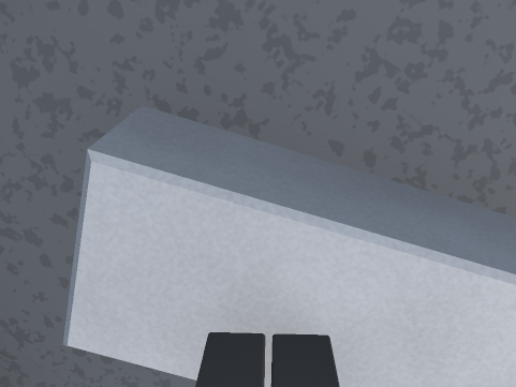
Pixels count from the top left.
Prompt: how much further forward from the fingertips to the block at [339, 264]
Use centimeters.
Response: About 0.5 centimeters.

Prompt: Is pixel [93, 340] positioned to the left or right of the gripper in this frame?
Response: Left.

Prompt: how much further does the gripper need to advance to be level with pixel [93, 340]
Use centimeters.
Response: About 0.7 centimeters.

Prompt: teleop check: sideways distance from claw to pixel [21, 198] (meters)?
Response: 0.050 meters to the left.

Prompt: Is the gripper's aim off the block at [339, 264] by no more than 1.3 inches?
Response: Yes.

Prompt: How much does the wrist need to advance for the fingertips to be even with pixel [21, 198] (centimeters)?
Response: About 3.7 centimeters.

